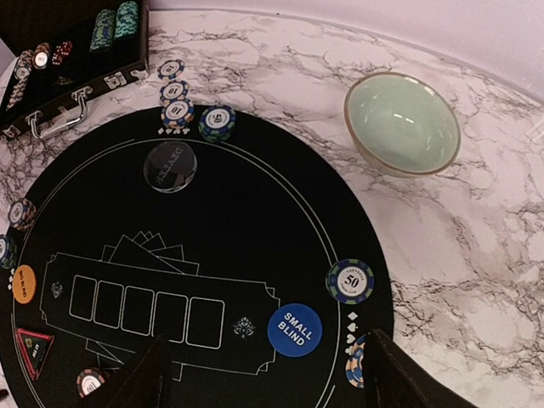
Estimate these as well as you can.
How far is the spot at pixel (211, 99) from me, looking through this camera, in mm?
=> 344
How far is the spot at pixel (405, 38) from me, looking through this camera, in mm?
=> 381
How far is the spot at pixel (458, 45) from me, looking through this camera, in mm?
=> 350
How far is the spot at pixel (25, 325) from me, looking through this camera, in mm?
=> 253
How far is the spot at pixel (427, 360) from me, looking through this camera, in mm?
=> 225
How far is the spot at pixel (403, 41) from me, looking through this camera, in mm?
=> 375
